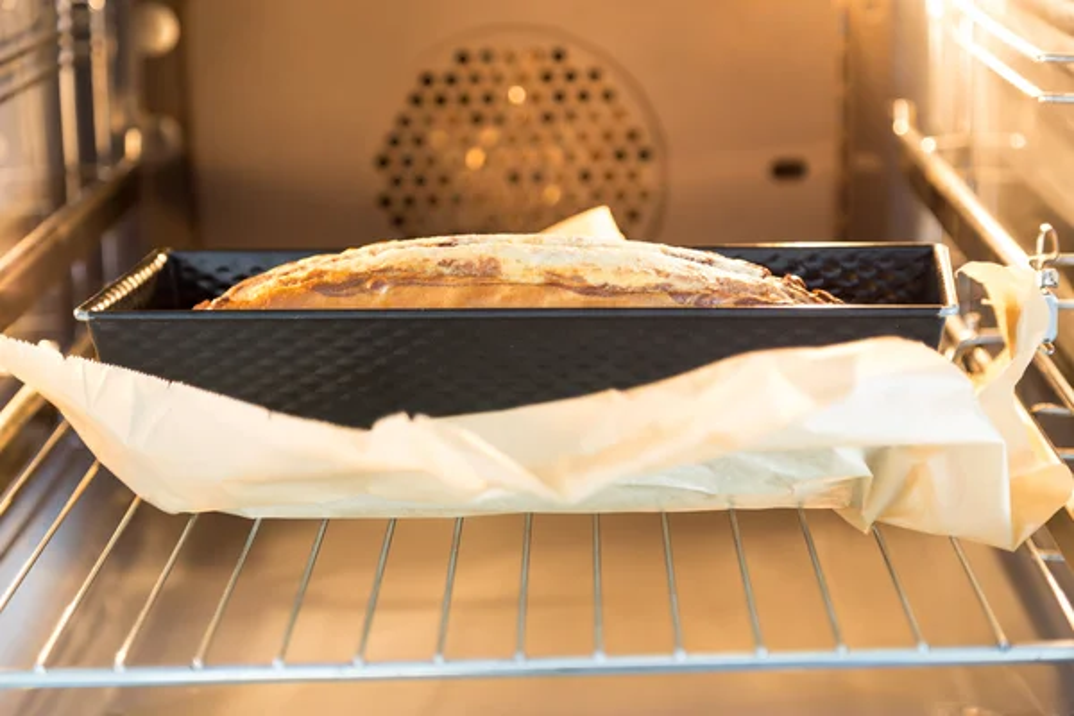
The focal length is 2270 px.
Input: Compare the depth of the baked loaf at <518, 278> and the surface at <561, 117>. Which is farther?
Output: The surface at <561, 117> sits farther back.
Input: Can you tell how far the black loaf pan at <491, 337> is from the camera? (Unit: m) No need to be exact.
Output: Maybe 0.86 m.
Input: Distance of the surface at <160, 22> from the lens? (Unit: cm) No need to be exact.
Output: 119 cm, roughly.
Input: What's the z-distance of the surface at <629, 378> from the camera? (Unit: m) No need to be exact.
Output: I'd say 0.87 m.
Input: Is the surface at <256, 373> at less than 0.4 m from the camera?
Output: no
